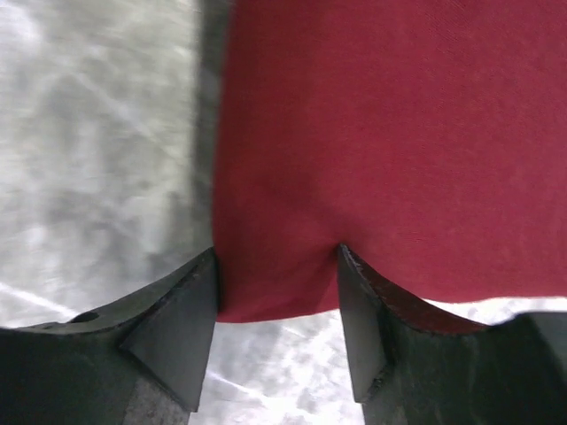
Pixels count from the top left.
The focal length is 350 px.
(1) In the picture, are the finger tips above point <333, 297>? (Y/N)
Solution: Y
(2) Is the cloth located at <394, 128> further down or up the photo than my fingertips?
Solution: up
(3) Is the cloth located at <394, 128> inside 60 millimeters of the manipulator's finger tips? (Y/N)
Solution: N
